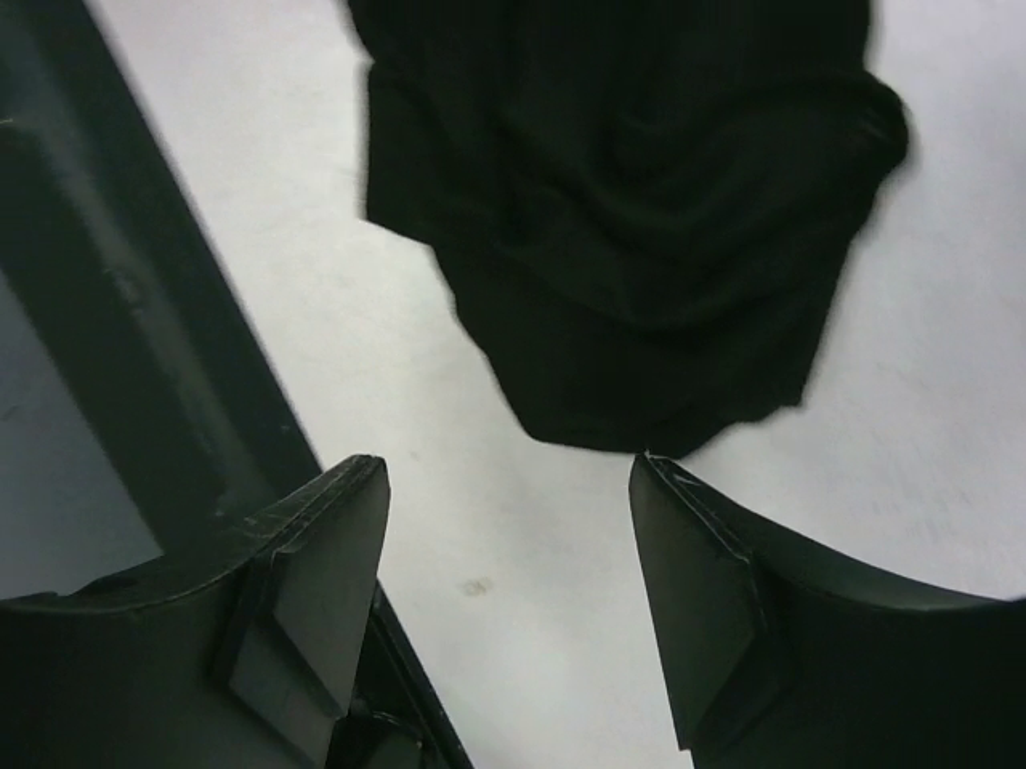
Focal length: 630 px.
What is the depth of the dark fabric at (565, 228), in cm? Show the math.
Physical size: about 19.1 cm
Edges: (390, 228), (860, 228)
Apparent size = 860 - 390 = 470 px
Distance from the camera = focal length * physical size / apparent size = 630 * 19.1 / 470 = 25.6 cm
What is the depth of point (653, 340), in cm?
27.2
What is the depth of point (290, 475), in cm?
36.7
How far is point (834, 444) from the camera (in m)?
0.302
